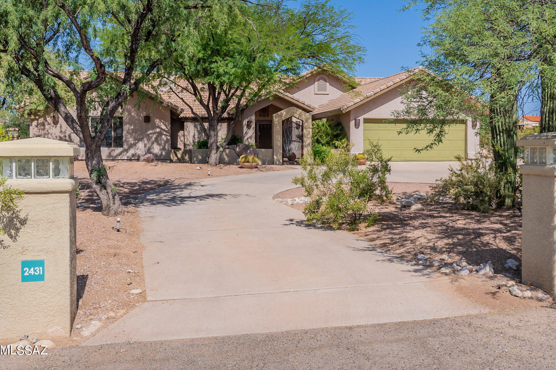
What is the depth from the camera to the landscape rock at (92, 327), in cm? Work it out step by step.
Edge pixels: (82, 336), (99, 321)
Real size parallel to the image plane ≈ 21.2 cm
Size in the image = √((99 − 82)² + (336 − 321)²) = 23 px
Focal length ≈ 460 px
Depth = focal length × real size ÷ size in the image = 460 × 21.2 ÷ 23 = 424.0 cm
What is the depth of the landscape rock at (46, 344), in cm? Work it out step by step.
Edge pixels: (36, 341), (54, 347)
Real size parallel to the image plane ≈ 15.8 cm
Size in the image = √((54 − 36)² + (347 − 341)²) = 19 px
Depth = focal length × real size ÷ size in the image = 460 × 15.8 ÷ 19 = 382.5 cm
